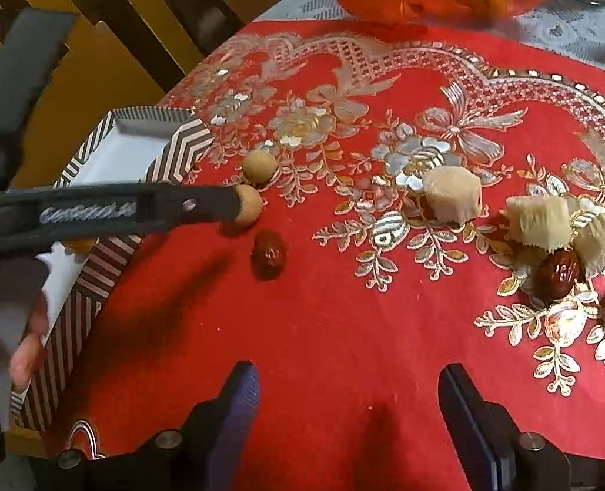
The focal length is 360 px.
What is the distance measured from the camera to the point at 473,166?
0.20 m

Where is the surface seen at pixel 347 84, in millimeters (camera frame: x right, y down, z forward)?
(35, -139, 286)

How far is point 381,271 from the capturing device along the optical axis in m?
0.19

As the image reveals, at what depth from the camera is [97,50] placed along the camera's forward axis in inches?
24.40

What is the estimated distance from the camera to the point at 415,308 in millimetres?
172

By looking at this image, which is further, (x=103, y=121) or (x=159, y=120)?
(x=103, y=121)

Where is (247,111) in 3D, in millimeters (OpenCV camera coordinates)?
(-55, -128, 326)

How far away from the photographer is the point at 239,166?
0.936 ft

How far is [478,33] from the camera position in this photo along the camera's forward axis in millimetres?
263

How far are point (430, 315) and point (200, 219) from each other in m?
0.12

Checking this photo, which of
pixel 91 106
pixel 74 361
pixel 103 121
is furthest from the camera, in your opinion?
pixel 91 106

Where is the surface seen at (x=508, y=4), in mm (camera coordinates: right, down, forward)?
(188, -243, 251)

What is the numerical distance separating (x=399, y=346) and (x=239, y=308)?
0.10 metres

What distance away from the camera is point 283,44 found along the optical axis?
14.77 inches

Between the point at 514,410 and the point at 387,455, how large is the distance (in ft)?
0.20

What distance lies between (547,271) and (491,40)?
0.767 feet

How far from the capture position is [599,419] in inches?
4.17

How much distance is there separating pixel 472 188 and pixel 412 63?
16.2cm

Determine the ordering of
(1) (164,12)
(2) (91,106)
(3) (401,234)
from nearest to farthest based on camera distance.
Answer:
1. (3) (401,234)
2. (2) (91,106)
3. (1) (164,12)

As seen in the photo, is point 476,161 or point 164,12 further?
point 164,12

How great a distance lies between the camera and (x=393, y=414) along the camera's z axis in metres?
0.15

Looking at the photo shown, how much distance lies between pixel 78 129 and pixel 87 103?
59 mm

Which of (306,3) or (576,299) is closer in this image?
(576,299)
